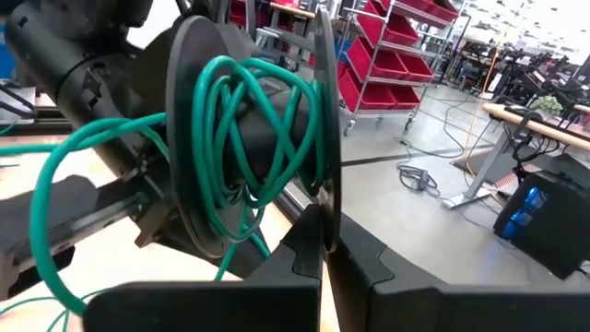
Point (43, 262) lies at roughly 8.7 cm from the camera.
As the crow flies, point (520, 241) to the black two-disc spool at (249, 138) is 245.1 cm.
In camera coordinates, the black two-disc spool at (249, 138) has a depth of 9.7 cm.
